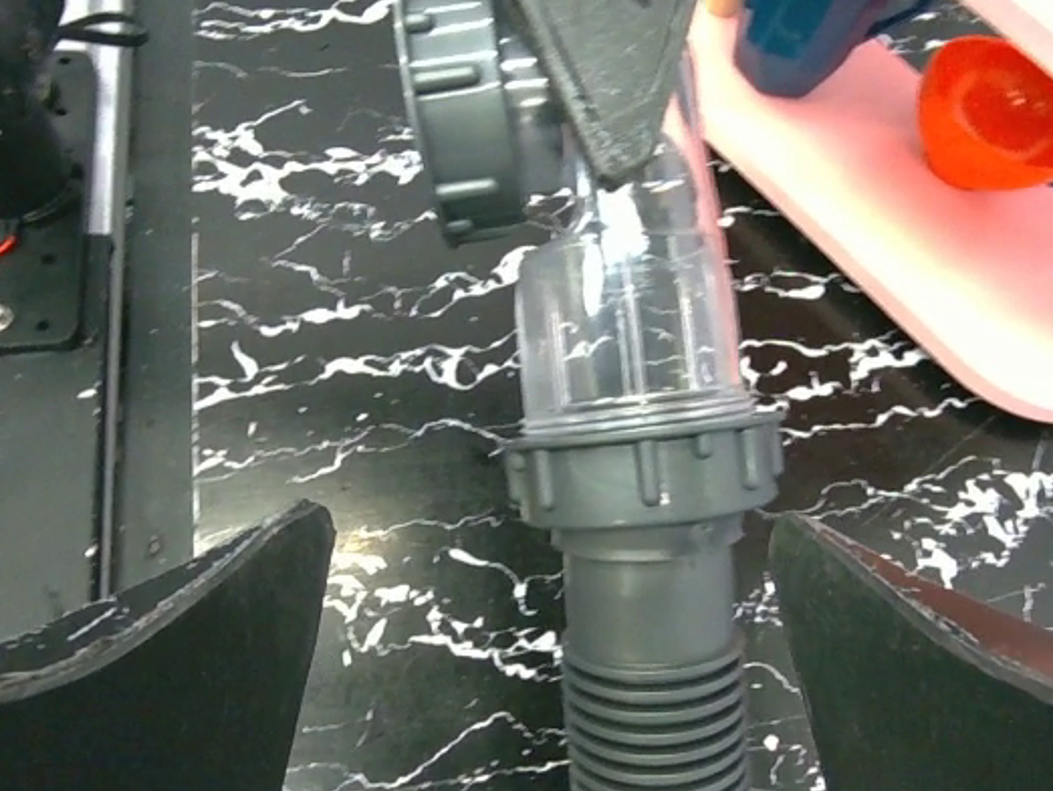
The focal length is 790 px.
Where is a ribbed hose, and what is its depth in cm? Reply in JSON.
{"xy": [654, 735], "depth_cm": 17.0}
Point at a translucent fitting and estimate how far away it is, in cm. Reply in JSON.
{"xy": [628, 313], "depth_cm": 16.9}
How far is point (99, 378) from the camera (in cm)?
39.0
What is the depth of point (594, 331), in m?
0.172
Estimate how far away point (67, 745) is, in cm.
7.2
